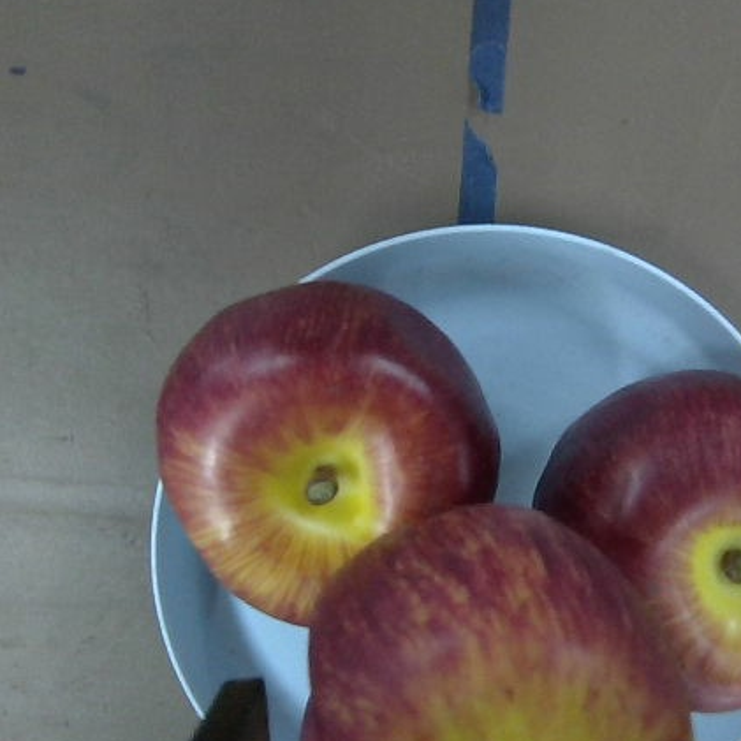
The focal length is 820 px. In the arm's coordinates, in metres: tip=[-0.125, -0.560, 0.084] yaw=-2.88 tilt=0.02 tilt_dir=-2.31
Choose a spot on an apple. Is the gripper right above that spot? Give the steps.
Apple: at (500, 682)
Spot straight below the gripper: (489, 567)
Offset right in the image ≈ -0.006 m
Offset up in the image ≈ 0.021 m (measured parallel to the ground, though from here the point appears below the landing spot)
Image right, in the arm's axes = (cos(yaw), sin(yaw)) = (cos(-2.88), sin(-2.88)) = (-0.966, -0.259)
Image up, in the arm's axes = (-sin(yaw), cos(yaw)) = (0.259, -0.966)
Move = offset right · image right + offset up · image up = -0.006 · (-0.966, -0.259) + 0.021 · (0.259, -0.966) = (0.011, -0.019) m
Target = tip + move = (-0.125, -0.560) + (0.011, -0.019) = (-0.114, -0.579) m
Distance to move = √(0.011² + (-0.019)²) = 0.022 m
Lined up (within 0.02 m)? 0.022 ≥ 0.02, so no
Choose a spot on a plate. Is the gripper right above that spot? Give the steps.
Plate: at (590, 312)
Spot straight below the gripper: (489, 567)
Offset right in the image ≈ 0.027 m
Offset up in the image ≈ 0.075 m
Image right, in the arm's axes = (cos(yaw), sin(yaw)) = (cos(-2.88), sin(-2.88)) = (-0.966, -0.259)
Image up, in the arm's axes = (-sin(yaw), cos(yaw)) = (0.259, -0.966)
Move = offset right · image right + offset up · image up = 0.027 · (-0.966, -0.259) + 0.075 · (0.259, -0.966) = (-0.007, -0.079) m
Target = tip + move = (-0.125, -0.560) + (-0.007, -0.079) = (-0.132, -0.639) m
Distance to move = √((-0.007)² + (-0.079)²) = 0.079 m
Lined up (within 0.02 m)? 0.079 ≥ 0.02, so no
